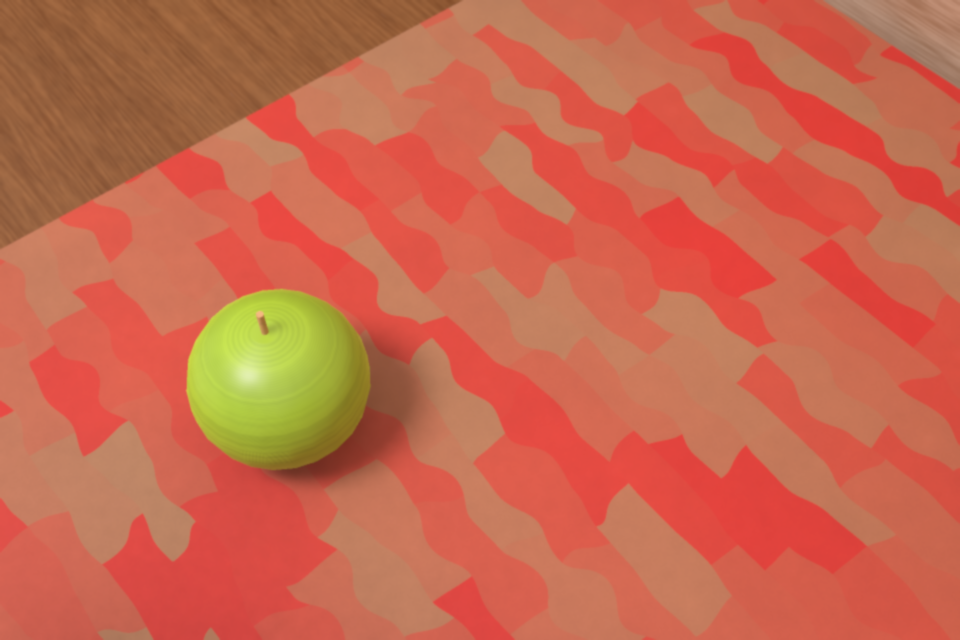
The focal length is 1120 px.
Is pixel (454, 580) at less than 20 cm from the camera? Yes or no?

No.

Determine whether pixel (251, 320) is positioned at a distance of less than 70 cm from the camera. Yes or no?

Yes.

Does pixel (870, 26) appear deeper in the image than pixel (210, 408)? Yes or no?

Yes.

distance camera pixel (218, 291)

45.3 cm.

How much distance separates the camera from pixel (46, 611)?

37.6 cm.

